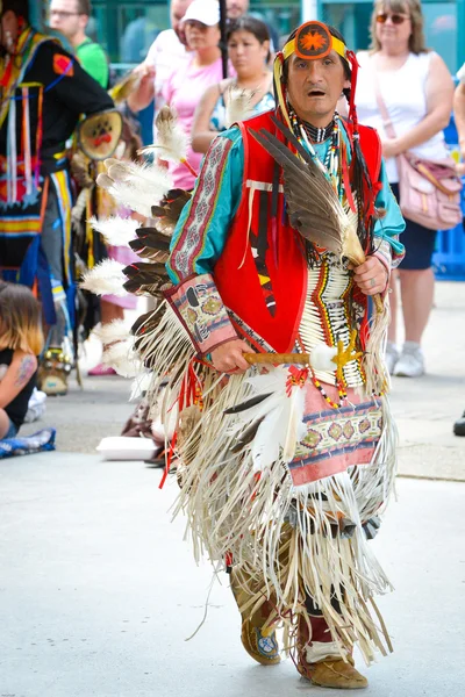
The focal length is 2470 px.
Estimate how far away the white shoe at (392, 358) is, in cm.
1533.7
